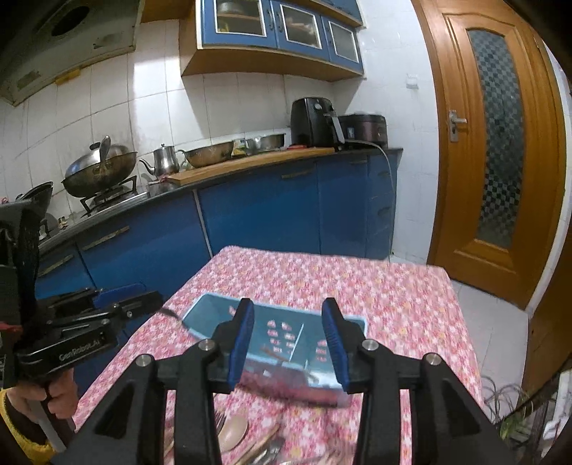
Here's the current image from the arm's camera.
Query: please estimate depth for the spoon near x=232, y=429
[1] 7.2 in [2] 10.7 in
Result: 1
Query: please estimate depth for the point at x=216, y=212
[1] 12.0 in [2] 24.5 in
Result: 2
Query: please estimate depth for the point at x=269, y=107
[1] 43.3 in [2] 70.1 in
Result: 1
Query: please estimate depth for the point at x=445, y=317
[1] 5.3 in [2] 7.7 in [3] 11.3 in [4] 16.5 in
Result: 3
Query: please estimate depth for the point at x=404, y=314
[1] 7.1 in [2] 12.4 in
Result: 2
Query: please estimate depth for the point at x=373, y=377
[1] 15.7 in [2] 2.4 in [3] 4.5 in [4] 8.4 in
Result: 2
